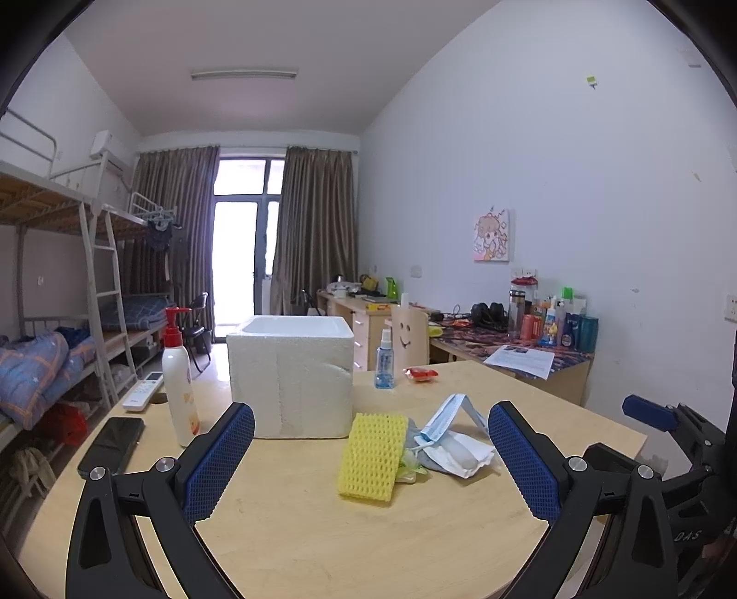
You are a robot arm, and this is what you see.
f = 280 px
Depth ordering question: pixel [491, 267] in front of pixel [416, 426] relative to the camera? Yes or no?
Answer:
No
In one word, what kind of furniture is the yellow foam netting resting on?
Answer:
Table
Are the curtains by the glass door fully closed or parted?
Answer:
The curtains are parted, letting light in through the glass door.
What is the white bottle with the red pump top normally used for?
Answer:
Dispensing liquid, such as soap or lotion
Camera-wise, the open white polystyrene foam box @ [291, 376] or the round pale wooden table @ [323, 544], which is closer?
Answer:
The round pale wooden table is in front.
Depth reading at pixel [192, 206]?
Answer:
Approximately 295.6 cm.
